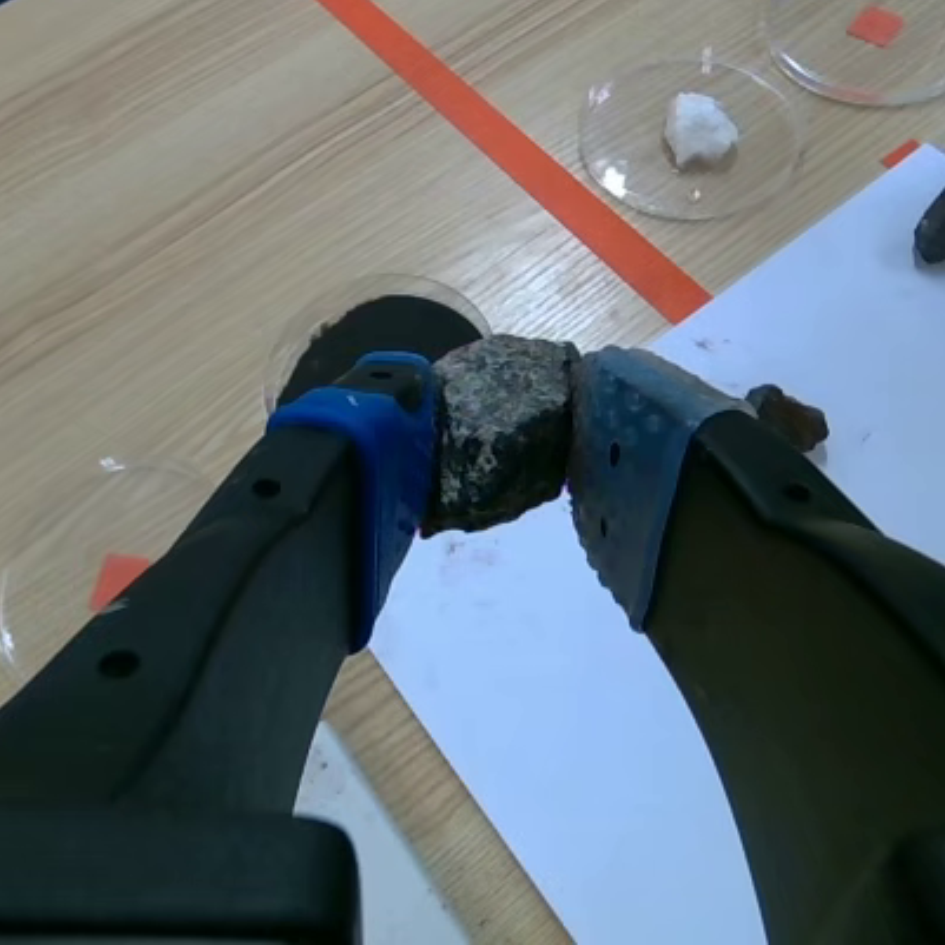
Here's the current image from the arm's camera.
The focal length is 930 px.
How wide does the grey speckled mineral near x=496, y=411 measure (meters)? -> About 0.021 meters.
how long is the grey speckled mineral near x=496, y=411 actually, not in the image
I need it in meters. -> 0.029 meters.
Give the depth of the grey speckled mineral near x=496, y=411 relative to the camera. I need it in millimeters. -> Maybe 138 millimeters.
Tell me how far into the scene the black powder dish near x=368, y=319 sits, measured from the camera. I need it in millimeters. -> I'd say 357 millimeters.
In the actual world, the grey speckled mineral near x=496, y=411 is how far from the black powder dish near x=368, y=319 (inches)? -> I get 8.8 inches.
